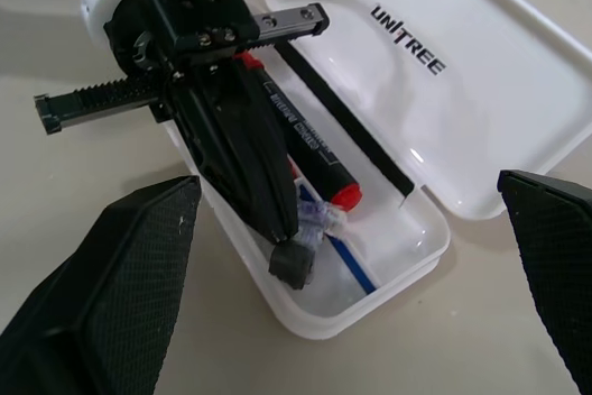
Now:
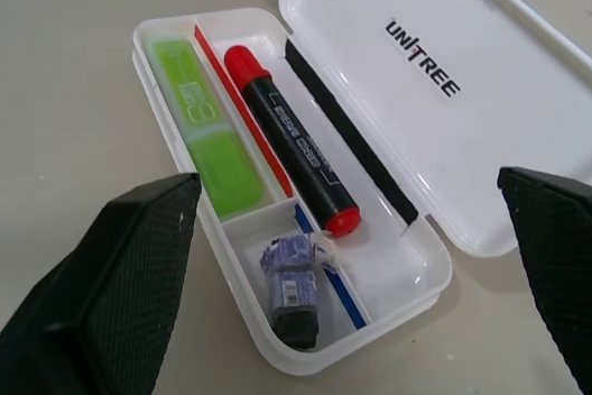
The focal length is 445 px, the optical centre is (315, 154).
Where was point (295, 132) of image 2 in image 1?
[292, 118]
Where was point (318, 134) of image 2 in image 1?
[314, 118]
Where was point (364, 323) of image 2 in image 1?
[374, 288]
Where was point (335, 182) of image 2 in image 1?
[334, 161]
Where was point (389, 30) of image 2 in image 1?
[374, 15]
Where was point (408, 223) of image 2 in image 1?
[405, 195]
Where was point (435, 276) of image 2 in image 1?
[434, 241]
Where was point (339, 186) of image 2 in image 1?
[338, 165]
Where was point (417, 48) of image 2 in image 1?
[402, 31]
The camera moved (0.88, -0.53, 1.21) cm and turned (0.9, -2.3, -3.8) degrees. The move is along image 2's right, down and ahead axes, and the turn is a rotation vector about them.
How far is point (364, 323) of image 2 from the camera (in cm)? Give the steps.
Match in image 1: (374, 288)
Lens distortion: small
Without the rotation = (374, 288) rotated by (-0.9, 2.3, 3.8) degrees = (383, 301)
Shift in y = 301 - 323 = -22 px
Pixels from centre = 301 - 154 = 147 px
Depth = (focal length * move down - pixels from centre * move ahead) / shift = (445 * (-0.53) - 147 * 1.21) / (-22) = (-235.85 - 177.87) / (-22) = -413.72 / (-22) = 18.8 cm
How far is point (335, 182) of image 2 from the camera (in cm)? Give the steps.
Match in image 1: (334, 161)
Lens distortion: small
Without the rotation = (334, 161) rotated by (-0.9, 2.3, 3.8) degrees = (351, 170)
Shift in x = 351 - 335 = 16 px
Pixels from centre = 351 - 315 = 36 px
Depth = (focal length * move right - pixels from centre * move ahead) / shift = (445 * 0.88 - 36 * 1.21) / 16 = (391.6 - 43.56) / 16 = 348.04 / 16 = 21.8 cm
